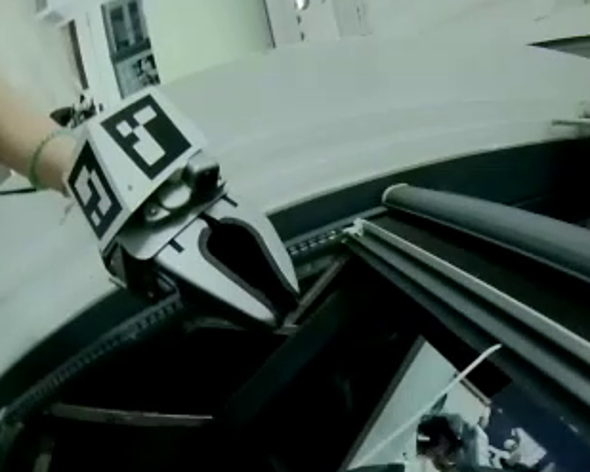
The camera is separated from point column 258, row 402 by 471 mm.
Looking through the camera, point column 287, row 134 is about 476 mm away.
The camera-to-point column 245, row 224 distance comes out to 252 mm.
